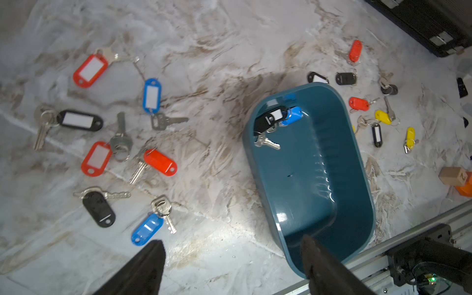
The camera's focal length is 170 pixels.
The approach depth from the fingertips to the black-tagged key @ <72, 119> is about 5.7 in.
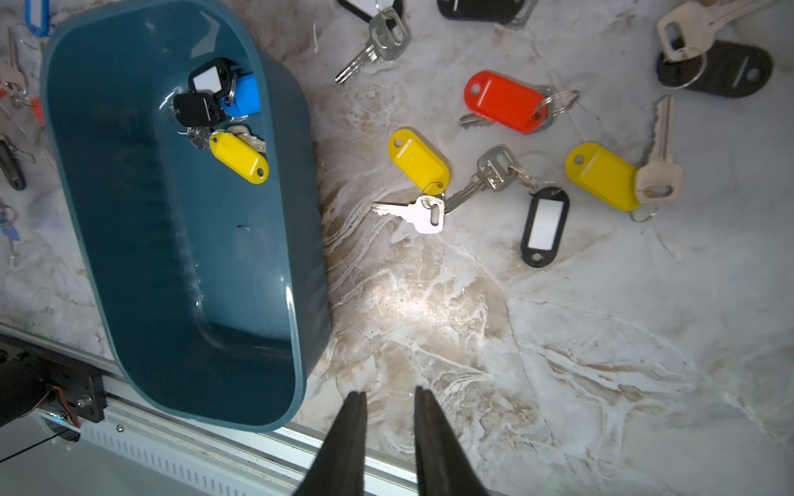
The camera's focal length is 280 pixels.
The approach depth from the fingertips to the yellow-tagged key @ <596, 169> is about 4.0 in.
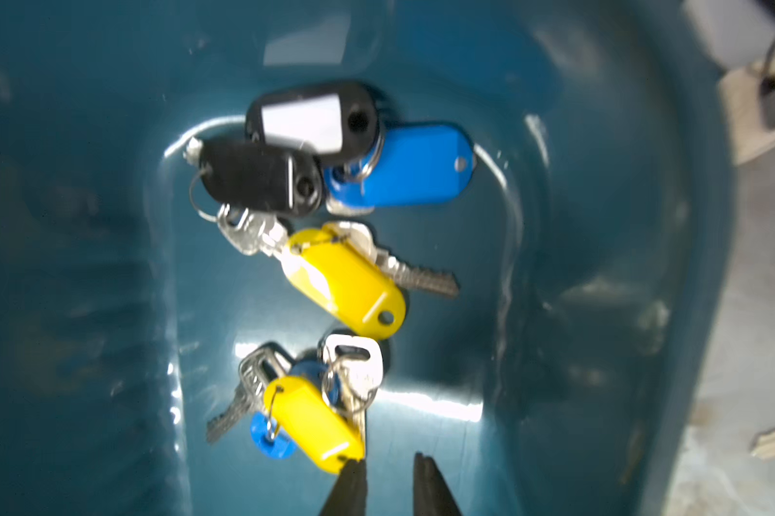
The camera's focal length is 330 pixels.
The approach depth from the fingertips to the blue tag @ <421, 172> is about 1.8 in.
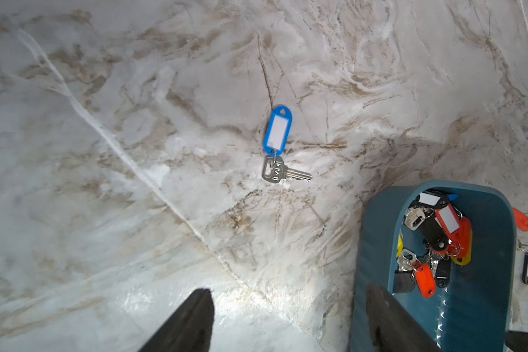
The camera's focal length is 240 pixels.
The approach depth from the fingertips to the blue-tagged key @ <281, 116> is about 6.5 in.
